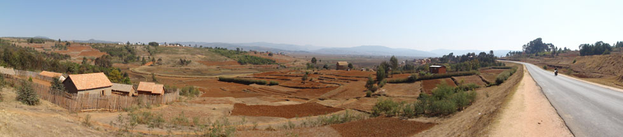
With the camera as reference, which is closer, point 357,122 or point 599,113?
point 599,113

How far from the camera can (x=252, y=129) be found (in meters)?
18.9

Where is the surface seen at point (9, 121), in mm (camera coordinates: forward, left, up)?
(10570, 12079, -2113)

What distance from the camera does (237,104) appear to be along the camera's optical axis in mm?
32812

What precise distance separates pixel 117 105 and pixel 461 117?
2492 centimetres

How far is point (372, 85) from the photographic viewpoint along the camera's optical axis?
158ft

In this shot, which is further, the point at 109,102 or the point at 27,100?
the point at 109,102

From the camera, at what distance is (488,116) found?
49.6ft

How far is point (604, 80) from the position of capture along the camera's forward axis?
34031 millimetres

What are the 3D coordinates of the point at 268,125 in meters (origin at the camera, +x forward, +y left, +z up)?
(21.23, 3.45, -4.55)

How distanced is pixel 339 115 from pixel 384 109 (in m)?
4.29

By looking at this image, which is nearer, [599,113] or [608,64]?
[599,113]

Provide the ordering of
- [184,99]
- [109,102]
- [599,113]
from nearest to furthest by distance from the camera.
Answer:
[599,113] < [109,102] < [184,99]

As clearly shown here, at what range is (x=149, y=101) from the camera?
77.7 ft

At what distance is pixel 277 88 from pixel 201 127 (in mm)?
40135

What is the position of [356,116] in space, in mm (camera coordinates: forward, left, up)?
(24062, -4143, -4346)

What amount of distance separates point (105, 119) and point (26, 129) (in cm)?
616

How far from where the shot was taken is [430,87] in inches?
1832

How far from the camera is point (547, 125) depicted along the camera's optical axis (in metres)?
12.3

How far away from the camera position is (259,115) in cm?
2592

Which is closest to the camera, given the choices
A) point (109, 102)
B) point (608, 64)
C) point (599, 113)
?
point (599, 113)

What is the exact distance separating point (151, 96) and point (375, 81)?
4577cm

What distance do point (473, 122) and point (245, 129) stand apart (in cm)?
1413
